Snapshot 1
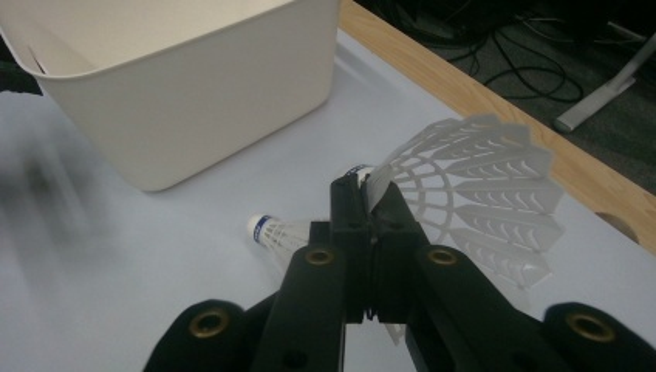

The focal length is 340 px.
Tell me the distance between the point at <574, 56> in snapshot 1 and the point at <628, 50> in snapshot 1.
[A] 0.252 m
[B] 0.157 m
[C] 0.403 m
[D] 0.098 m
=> [A] 0.252 m
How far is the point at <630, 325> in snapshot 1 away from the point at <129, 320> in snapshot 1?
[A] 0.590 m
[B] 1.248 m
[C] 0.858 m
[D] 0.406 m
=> [D] 0.406 m
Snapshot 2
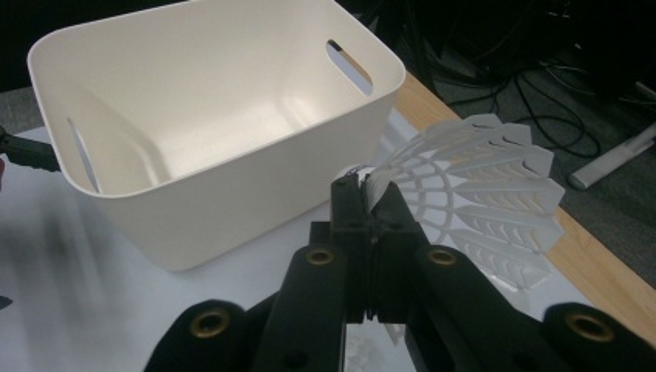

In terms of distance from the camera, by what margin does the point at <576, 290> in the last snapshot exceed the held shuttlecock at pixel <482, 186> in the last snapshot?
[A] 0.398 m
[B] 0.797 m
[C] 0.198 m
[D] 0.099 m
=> [C] 0.198 m
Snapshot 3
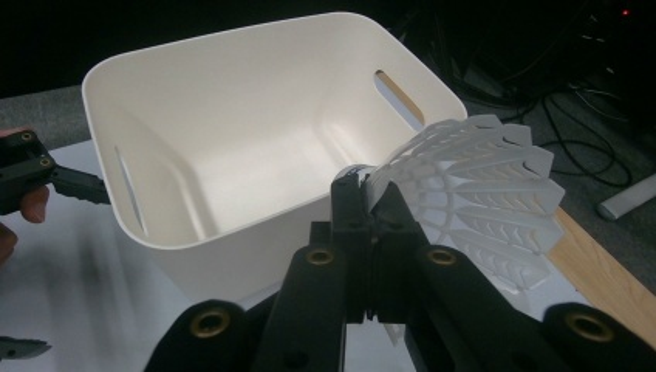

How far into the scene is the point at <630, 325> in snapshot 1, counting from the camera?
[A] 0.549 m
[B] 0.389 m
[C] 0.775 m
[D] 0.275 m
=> [D] 0.275 m
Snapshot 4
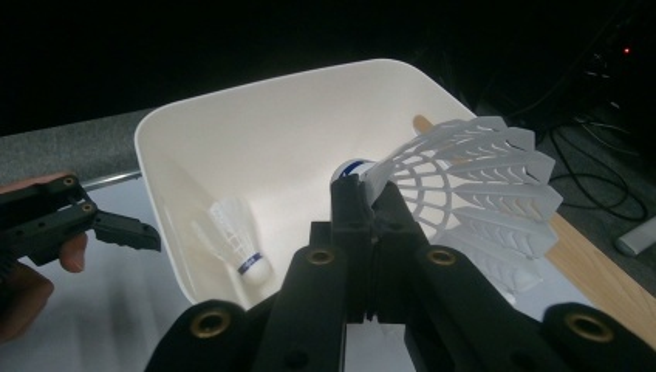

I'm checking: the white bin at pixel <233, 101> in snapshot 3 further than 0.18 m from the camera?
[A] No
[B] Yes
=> [B] Yes
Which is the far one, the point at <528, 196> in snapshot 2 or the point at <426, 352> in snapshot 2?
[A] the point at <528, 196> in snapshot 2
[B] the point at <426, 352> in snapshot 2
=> [A] the point at <528, 196> in snapshot 2
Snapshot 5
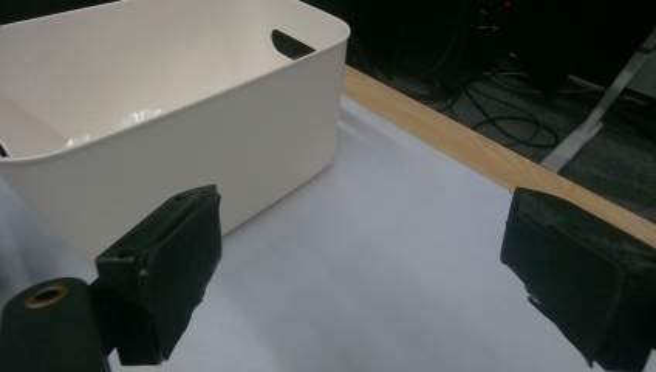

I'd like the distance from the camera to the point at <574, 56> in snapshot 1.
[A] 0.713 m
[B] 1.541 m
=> [B] 1.541 m
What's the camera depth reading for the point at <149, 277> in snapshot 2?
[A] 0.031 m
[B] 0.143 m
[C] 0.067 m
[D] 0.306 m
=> [D] 0.306 m
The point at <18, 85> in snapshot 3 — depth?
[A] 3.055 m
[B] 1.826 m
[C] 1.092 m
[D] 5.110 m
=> [C] 1.092 m
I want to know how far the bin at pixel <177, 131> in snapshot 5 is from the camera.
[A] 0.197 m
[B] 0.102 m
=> [A] 0.197 m
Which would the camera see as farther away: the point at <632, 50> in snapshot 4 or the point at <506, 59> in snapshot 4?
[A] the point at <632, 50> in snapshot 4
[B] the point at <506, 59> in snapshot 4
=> [A] the point at <632, 50> in snapshot 4
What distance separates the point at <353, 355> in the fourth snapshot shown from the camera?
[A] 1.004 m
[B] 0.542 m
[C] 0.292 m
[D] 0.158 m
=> [C] 0.292 m
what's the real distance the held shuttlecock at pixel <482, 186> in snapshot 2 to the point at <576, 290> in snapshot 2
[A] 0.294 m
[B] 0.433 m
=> [A] 0.294 m
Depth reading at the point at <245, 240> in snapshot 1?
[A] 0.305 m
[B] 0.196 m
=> [A] 0.305 m
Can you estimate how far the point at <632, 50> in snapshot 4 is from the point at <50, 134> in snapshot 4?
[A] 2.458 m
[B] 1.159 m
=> [A] 2.458 m
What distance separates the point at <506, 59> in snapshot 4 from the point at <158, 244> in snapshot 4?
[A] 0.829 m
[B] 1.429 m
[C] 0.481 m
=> [B] 1.429 m
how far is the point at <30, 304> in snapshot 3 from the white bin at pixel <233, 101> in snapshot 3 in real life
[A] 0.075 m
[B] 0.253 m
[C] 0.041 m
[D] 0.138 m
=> [B] 0.253 m
